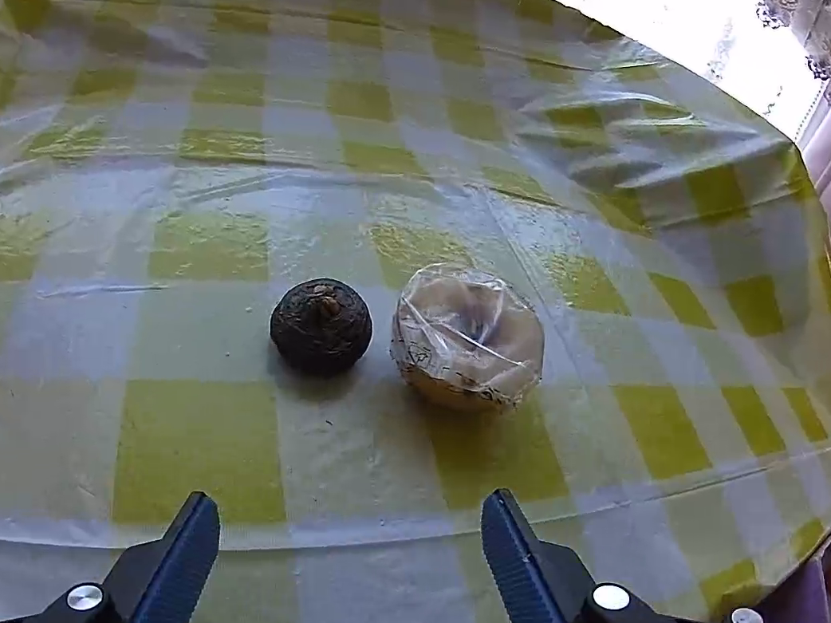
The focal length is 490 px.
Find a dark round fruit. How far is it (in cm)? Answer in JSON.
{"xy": [321, 326], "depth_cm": 17.9}
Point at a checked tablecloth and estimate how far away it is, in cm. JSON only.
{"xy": [194, 439], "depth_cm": 16.2}
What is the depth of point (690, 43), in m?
0.543
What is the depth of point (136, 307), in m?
0.191
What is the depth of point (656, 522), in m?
0.184
